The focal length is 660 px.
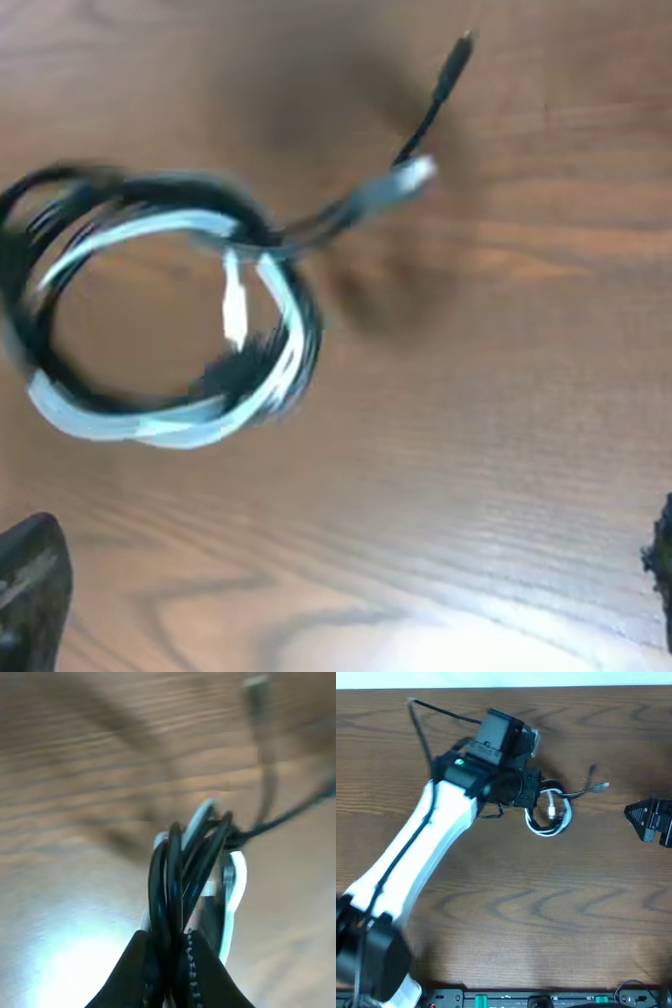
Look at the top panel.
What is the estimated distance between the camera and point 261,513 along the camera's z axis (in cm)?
39.2

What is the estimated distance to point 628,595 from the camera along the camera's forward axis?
0.29 m

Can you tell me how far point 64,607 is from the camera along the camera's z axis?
0.10m

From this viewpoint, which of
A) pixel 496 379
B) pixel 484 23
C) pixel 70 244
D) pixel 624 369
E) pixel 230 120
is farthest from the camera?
pixel 230 120

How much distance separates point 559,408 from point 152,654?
11.72 inches

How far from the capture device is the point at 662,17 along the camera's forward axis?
32.0 centimetres

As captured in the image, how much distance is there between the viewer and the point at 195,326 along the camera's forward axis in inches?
17.51

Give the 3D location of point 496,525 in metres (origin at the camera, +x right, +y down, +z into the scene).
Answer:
(0.079, 0.093, 0.320)

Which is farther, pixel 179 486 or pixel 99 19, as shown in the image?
pixel 99 19

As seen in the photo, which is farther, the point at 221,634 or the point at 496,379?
the point at 221,634

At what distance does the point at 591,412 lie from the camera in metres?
0.31

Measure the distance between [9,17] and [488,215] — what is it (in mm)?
550

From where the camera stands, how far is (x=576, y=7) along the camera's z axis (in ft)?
1.13

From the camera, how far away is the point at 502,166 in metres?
0.35

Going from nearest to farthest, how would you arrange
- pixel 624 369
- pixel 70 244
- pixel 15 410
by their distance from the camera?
pixel 70 244
pixel 624 369
pixel 15 410

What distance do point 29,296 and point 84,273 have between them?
28.7 centimetres

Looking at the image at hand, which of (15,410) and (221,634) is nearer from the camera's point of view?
(221,634)

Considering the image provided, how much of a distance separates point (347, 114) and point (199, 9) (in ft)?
0.58

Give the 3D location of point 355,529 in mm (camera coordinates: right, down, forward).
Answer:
(11, 106, 360)

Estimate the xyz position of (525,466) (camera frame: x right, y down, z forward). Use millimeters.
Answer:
(92, 64, 318)

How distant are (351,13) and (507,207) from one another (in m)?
0.18

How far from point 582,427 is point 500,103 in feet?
0.59

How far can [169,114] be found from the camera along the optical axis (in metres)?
0.49
